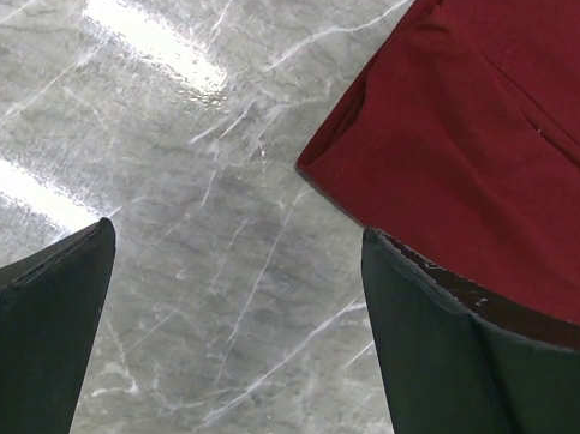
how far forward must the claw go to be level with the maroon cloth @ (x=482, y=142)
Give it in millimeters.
Projected onto the approach axis, the distance from the fingertips to the maroon cloth @ (x=482, y=142) comes to 111 millimeters.
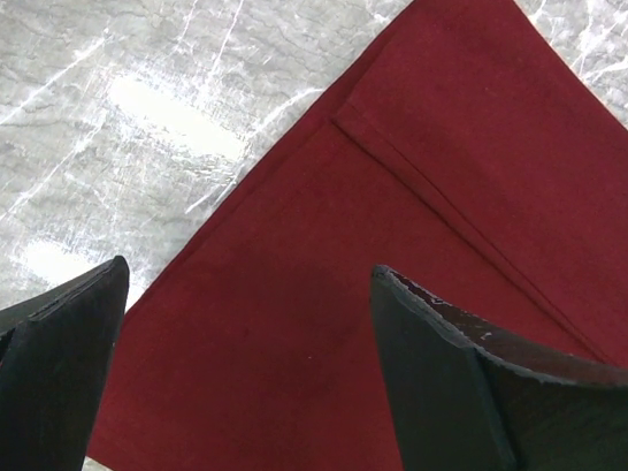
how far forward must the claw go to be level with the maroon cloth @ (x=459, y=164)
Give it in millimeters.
Projected onto the approach axis, the distance from the fingertips to the maroon cloth @ (x=459, y=164) comes to 117 millimeters.
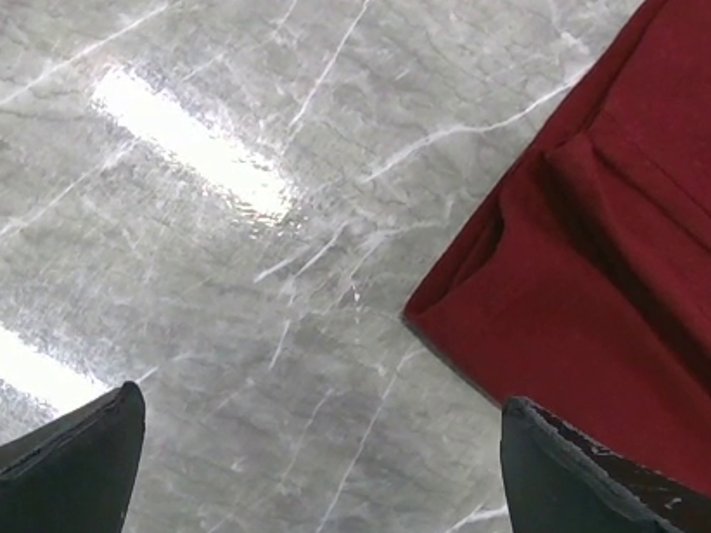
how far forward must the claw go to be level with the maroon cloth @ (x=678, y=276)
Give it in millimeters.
Projected onto the approach axis, the distance from the fingertips to the maroon cloth @ (x=678, y=276) comes to 121 millimeters.
